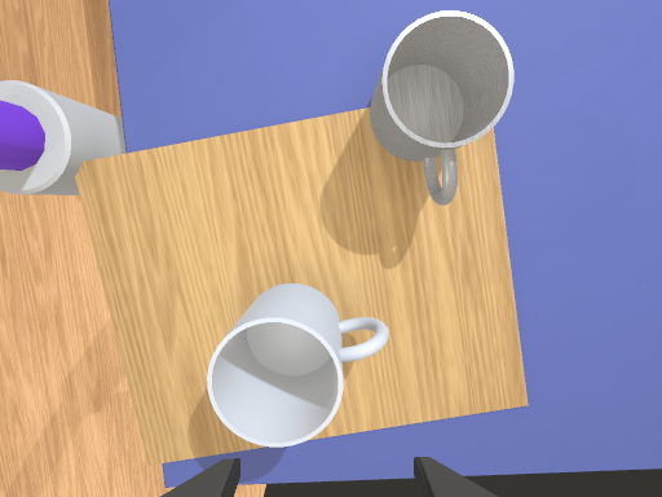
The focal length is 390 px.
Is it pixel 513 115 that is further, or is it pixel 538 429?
pixel 538 429

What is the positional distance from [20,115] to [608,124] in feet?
1.525

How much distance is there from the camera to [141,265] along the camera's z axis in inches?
13.55

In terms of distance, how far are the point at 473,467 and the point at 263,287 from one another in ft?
0.851

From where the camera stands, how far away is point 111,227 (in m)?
0.340

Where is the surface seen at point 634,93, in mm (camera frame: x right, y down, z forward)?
(250, -128, 322)

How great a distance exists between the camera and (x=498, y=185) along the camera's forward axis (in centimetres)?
33.1

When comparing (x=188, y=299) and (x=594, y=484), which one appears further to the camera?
(x=594, y=484)

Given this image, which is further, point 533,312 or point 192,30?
point 533,312

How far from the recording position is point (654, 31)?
316mm

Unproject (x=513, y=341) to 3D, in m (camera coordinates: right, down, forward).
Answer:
(0.163, 0.082, 0.347)

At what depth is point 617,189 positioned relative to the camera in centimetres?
33.2

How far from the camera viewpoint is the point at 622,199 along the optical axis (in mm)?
333

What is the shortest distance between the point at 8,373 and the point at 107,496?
0.434 metres

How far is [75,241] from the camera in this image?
1.002 m

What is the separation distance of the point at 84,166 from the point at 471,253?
1.117 feet

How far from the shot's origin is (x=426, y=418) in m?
0.358
